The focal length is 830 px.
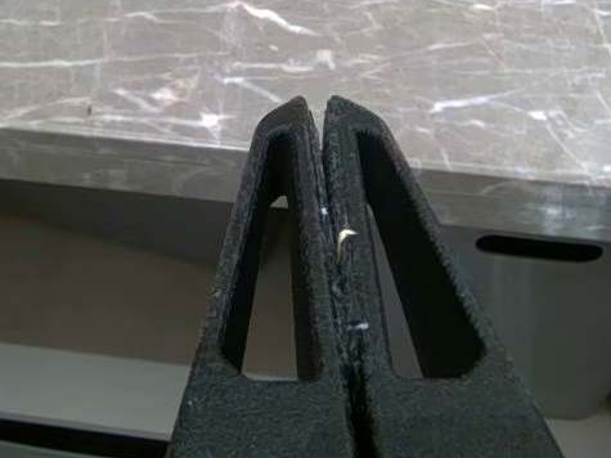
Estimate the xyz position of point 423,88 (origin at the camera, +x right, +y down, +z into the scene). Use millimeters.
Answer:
(54, -66, 383)

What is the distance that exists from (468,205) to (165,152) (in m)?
0.14

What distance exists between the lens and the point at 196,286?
79.7 centimetres

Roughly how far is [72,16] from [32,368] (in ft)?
1.40

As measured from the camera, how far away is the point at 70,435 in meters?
0.80

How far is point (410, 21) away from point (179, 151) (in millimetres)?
141

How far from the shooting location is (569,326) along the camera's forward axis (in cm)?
61.8

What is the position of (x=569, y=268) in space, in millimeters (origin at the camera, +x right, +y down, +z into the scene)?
(170, 24, 555)

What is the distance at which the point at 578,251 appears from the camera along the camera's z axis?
543 mm

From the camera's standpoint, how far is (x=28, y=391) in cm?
72.4

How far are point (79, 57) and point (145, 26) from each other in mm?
38

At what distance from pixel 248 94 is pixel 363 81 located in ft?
0.18

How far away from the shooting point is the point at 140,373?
0.74 meters

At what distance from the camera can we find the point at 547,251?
54.1 centimetres

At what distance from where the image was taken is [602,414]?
753mm

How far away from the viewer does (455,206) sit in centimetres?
37.1

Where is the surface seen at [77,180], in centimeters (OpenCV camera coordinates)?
(-10.5, -2.3, 37.4)
